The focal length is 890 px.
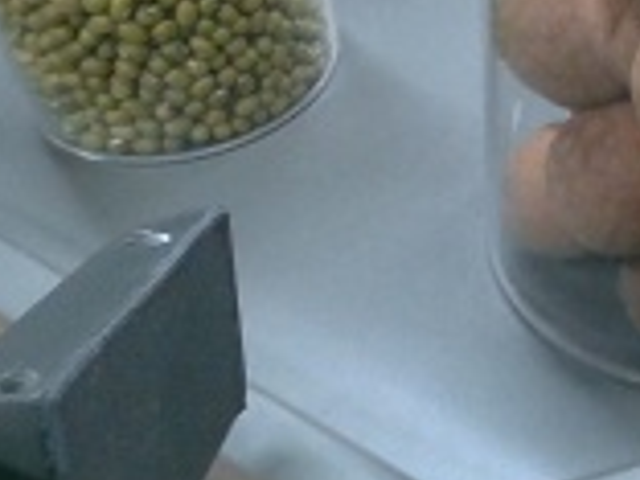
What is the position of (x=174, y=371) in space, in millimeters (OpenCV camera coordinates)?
(-13, 12, 87)

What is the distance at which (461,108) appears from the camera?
18.0 cm

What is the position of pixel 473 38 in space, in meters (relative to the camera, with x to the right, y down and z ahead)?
(0.034, -0.045, 0.194)

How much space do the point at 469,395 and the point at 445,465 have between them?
0.039 ft

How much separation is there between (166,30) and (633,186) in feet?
0.291

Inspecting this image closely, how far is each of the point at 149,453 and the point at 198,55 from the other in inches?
3.85

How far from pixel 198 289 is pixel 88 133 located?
3.89 inches

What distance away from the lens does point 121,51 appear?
16.4 centimetres

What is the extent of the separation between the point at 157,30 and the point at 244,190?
3.2 centimetres

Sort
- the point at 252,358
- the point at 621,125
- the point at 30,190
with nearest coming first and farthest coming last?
the point at 621,125, the point at 252,358, the point at 30,190

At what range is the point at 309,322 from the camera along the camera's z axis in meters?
0.151

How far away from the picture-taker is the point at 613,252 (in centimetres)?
11.8

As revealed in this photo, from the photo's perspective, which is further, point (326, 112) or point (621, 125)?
point (326, 112)

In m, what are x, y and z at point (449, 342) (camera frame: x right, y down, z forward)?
(0.021, 0.016, 0.143)

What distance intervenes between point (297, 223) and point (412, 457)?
0.051 m

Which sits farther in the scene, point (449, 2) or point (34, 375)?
point (449, 2)

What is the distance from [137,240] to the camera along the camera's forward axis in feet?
0.306

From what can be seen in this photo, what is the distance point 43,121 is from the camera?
18.9 cm

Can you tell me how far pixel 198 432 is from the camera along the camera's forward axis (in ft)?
0.309

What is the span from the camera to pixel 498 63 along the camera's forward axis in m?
0.121

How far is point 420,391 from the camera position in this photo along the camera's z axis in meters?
0.138

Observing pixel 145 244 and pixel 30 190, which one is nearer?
pixel 145 244

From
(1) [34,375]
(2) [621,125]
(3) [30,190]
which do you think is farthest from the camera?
(3) [30,190]
